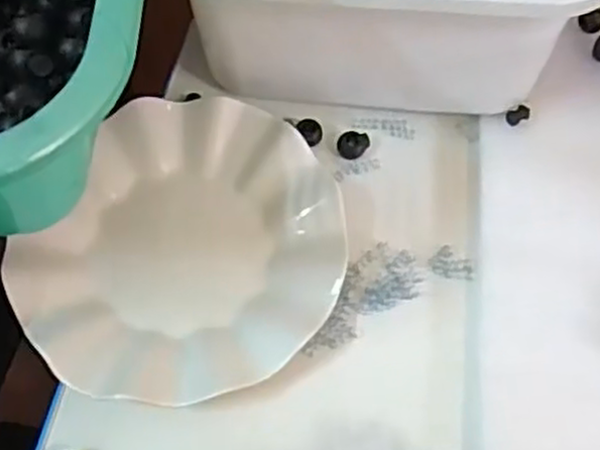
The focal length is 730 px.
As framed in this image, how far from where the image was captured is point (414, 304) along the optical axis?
1.359ft

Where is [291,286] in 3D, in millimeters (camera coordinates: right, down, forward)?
(-4, 34, 404)

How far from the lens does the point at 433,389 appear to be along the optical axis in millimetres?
393

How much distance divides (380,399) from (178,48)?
0.856ft

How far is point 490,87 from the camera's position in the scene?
46.1cm

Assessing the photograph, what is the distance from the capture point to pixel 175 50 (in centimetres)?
48.4

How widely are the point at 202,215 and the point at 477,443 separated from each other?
20.0cm

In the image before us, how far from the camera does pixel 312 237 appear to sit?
1.372 feet

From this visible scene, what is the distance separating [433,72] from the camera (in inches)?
17.61

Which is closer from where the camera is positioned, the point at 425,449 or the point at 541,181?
the point at 425,449

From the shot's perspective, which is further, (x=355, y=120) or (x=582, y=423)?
(x=355, y=120)

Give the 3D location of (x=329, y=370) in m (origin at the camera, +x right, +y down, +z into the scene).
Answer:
(0.016, 0.078, 0.394)

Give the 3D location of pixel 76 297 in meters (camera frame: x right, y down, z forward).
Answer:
(-0.121, 0.039, 0.396)

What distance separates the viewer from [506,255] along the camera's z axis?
426 millimetres

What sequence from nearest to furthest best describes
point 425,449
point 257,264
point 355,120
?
point 425,449 → point 257,264 → point 355,120

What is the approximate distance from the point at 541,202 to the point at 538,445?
0.480 feet

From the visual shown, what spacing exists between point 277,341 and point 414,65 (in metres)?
0.19

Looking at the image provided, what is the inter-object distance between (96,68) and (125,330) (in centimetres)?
19.2

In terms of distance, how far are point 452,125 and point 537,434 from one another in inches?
7.88

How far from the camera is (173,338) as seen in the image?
39.5 centimetres

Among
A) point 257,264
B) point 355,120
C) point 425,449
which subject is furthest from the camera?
point 355,120

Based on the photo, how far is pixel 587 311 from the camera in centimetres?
40.7

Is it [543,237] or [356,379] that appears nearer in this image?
[356,379]
